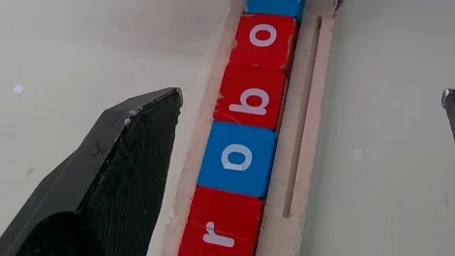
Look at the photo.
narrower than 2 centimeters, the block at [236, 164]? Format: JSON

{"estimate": false}

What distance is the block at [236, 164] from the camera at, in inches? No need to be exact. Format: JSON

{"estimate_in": 7}

